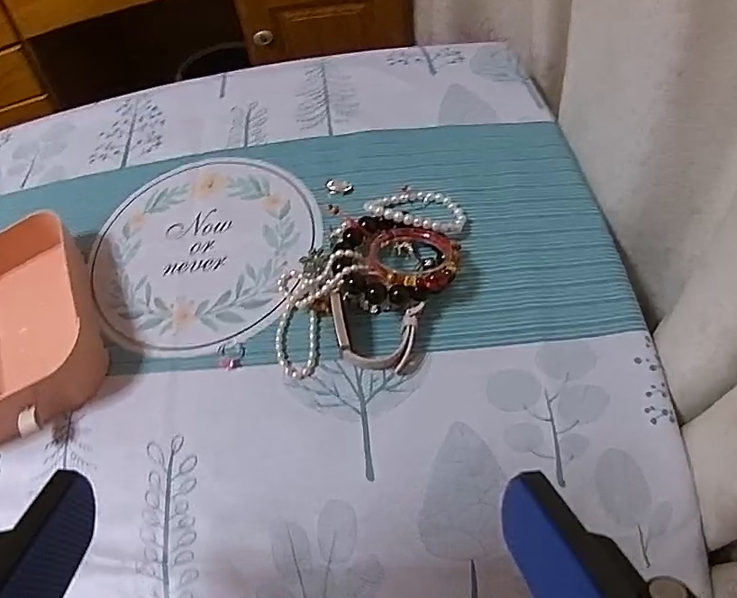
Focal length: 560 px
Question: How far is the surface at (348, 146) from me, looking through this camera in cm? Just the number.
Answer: 49.0

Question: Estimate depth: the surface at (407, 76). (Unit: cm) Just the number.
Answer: 54.8

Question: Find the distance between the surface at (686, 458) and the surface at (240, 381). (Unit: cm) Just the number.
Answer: 31.3

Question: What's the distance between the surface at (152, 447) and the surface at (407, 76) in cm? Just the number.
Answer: 43.6

